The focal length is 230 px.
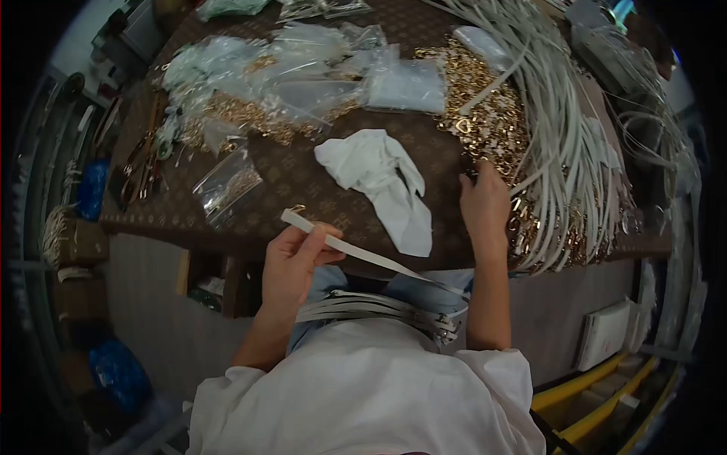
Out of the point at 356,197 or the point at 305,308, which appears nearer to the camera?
the point at 356,197

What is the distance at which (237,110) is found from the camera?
34.4cm

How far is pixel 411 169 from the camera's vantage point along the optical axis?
1.091 feet

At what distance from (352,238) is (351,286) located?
0.310 metres

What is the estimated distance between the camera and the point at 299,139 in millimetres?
354

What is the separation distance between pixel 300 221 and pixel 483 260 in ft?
0.750

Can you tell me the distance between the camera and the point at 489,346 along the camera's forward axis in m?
0.283

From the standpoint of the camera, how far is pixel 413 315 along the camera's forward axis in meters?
0.447

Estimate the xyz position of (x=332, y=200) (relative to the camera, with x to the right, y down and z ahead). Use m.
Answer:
(-0.045, -0.041, 0.343)

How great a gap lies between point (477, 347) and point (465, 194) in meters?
0.237

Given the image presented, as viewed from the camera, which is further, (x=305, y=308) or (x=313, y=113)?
(x=305, y=308)

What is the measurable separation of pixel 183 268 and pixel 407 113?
115.3 centimetres

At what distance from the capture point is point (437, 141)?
0.346 m

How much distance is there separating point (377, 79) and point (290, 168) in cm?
21.1

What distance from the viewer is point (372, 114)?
0.357m

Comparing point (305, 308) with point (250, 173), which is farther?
point (305, 308)

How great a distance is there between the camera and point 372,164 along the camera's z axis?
12.75 inches

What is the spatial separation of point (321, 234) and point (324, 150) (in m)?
0.144

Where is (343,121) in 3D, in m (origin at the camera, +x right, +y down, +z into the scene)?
(-0.032, -0.178, 0.358)

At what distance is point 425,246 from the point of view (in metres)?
0.329

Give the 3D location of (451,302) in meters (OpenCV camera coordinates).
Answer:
(0.217, 0.180, 0.521)
